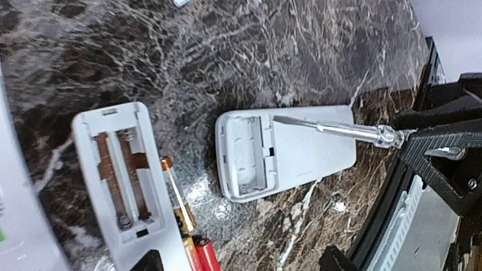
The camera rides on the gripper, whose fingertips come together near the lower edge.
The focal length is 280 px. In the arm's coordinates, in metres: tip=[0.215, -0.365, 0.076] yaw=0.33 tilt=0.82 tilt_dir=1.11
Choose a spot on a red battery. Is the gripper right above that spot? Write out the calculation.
Red battery: at (209, 264)
Going straight down, the gripper lands at: (177, 228)
Error right in the image ≈ 0.018 m
Error up in the image ≈ -0.024 m
Image right, in the arm's axes = (cos(yaw), sin(yaw)) = (cos(0.33), sin(0.33)) = (0.946, 0.324)
Image up, in the arm's axes = (-sin(yaw), cos(yaw)) = (-0.324, 0.946)
Move = error right · image right + error up · image up = 0.018 · (0.946, 0.324) + (-0.024) · (-0.324, 0.946) = (0.025, -0.017) m
Goal = tip + move = (0.215, -0.365) + (0.025, -0.017) = (0.240, -0.382) m
Distance to move = √(0.025² + (-0.017)²) = 0.030 m
Lined up (within 0.02 m)? 0.030 ≥ 0.02, so no
